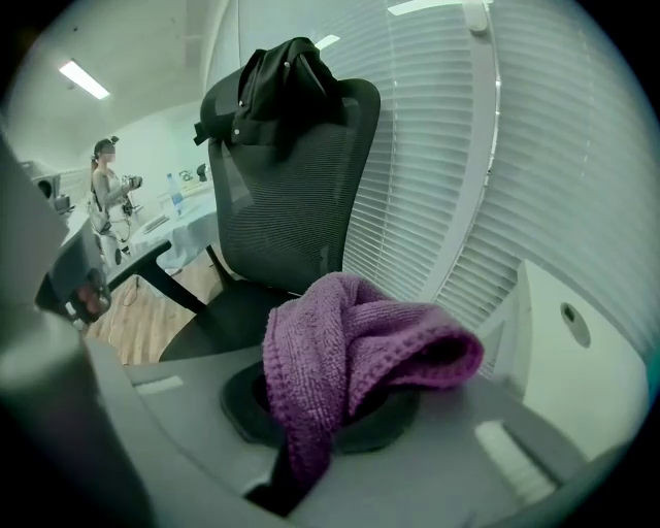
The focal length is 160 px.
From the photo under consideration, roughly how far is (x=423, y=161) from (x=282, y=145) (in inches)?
11.74

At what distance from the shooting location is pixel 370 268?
19.36 inches

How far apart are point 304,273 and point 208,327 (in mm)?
364

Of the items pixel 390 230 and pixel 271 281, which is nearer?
pixel 390 230

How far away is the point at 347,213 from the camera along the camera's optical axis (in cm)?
30.0

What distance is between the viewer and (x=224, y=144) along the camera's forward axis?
0.342 meters

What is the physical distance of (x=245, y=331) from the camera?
1.319ft

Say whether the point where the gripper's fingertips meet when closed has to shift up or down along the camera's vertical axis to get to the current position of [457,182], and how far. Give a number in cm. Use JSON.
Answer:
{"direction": "up", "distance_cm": 18.7}

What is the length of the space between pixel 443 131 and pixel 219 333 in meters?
0.719

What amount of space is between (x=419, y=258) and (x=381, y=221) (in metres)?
0.134

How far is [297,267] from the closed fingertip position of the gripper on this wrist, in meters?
0.304

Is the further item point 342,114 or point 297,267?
point 297,267

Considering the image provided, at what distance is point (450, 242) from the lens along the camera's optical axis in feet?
0.835

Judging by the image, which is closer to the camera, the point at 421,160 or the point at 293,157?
the point at 421,160

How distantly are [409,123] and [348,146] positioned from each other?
13.4 centimetres

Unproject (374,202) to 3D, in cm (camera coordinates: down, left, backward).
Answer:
(-14.2, -12.4, -37.9)

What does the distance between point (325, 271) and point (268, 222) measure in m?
0.192

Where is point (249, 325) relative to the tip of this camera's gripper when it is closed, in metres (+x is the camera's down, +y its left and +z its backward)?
(0.149, 0.225, -0.313)

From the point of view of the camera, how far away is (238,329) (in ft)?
1.331

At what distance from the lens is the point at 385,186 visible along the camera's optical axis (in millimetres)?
335

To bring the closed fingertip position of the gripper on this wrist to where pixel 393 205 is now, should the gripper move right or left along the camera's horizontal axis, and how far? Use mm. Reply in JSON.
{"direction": "right", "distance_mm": 164}

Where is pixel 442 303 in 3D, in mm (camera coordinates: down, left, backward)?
(110, -280, -318)

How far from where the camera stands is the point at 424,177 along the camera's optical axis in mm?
258

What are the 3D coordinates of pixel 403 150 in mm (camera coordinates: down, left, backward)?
(-219, -157, -262)

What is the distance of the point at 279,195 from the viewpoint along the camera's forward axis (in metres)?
0.345
